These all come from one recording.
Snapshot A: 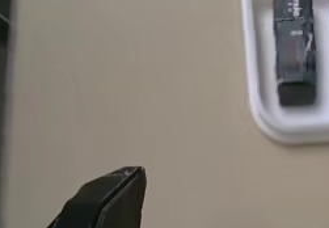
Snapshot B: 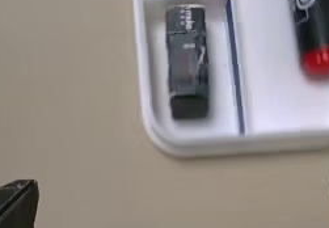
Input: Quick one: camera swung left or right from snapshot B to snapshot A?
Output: Left.
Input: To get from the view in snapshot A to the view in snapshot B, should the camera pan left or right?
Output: Right.
